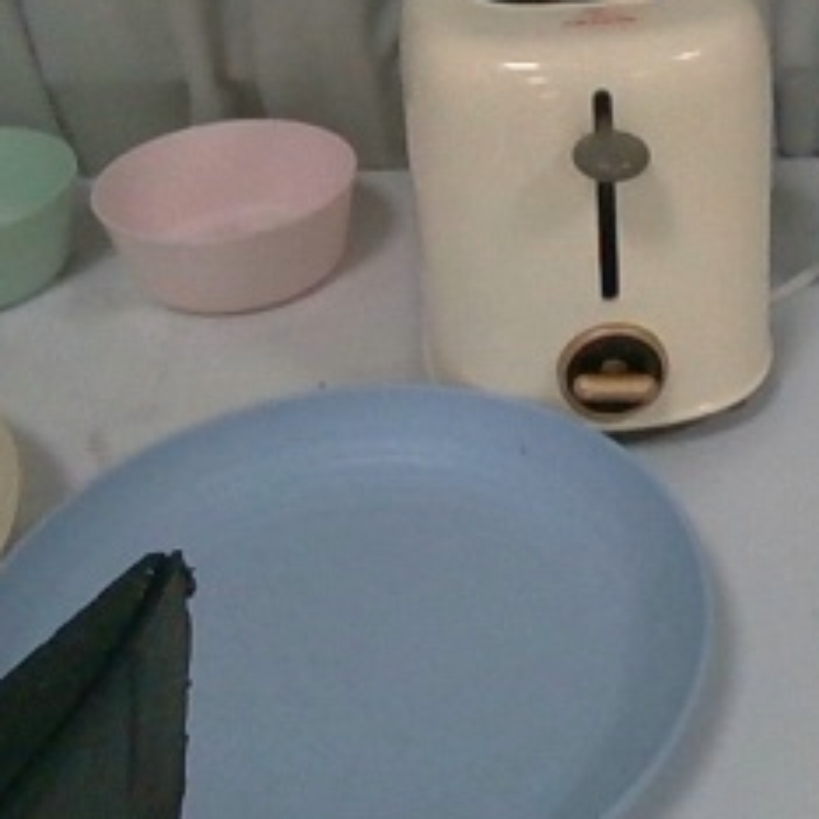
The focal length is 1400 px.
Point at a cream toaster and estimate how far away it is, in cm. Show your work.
Location: (593, 134)
Edges: (411, 152), (768, 152)
Apparent span = 768 − 411 = 357 px
Actual span ≈ 12.5 cm
Distance = focal length × actual span ÷ apparent span = 1400 × 12.5 ÷ 357 = 49.0 cm
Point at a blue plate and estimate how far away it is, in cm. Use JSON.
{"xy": [453, 607], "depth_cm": 45.4}
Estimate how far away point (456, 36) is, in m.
0.47
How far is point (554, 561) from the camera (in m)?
0.47
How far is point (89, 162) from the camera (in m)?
0.72
